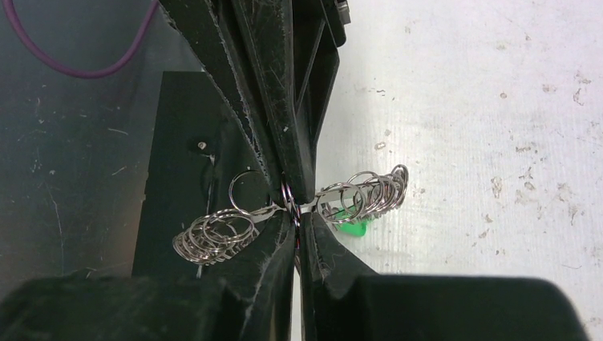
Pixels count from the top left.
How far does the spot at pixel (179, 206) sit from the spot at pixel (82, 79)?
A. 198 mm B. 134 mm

A

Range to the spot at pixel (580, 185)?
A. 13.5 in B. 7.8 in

A

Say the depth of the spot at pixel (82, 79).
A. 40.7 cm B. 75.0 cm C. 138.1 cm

A

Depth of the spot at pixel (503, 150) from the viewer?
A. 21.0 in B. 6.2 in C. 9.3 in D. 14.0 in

D

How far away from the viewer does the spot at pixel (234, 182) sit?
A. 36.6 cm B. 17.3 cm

A

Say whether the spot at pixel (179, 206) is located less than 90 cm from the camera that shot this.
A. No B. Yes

B

